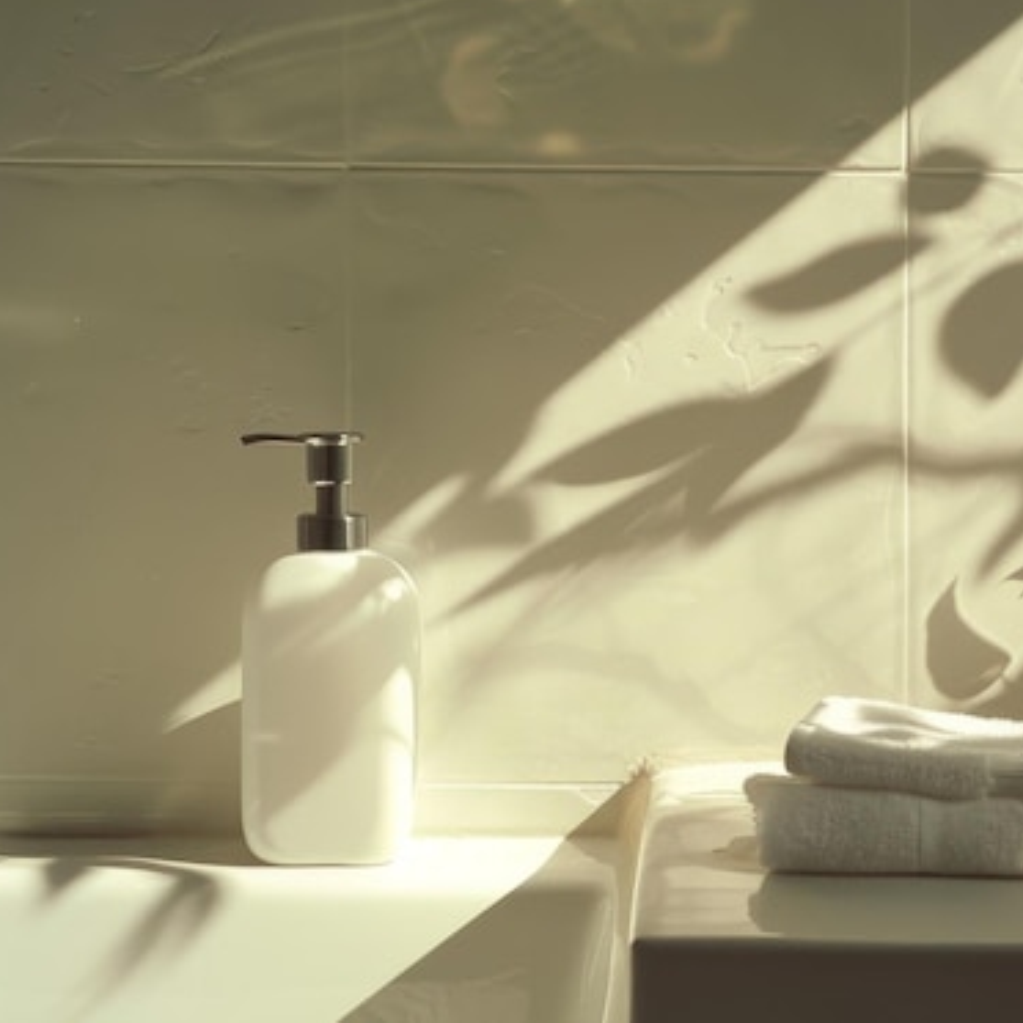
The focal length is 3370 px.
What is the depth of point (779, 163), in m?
1.550
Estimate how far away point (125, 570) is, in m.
1.560
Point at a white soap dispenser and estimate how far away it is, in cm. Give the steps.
Pixel: (331, 686)
Opposite edges: (325, 862), (331, 433)
Size in pixels = √((331 - 325)² + (862 - 433)²) = 429 px
Physical size ≈ 19.2 cm
Depth = focal length · physical size / size in pixels = 3370 · 19.2 / 429 = 150.8 cm
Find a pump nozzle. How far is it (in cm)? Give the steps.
Pixel: (328, 488)
Opposite edges: (312, 433), (342, 548)
Size in pixels = √((342 - 312)² + (548 - 433)²) = 119 px
Physical size ≈ 5.3 cm
Depth = focal length · physical size / size in pixels = 3370 · 5.3 / 119 = 150.1 cm
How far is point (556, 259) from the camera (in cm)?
155.2
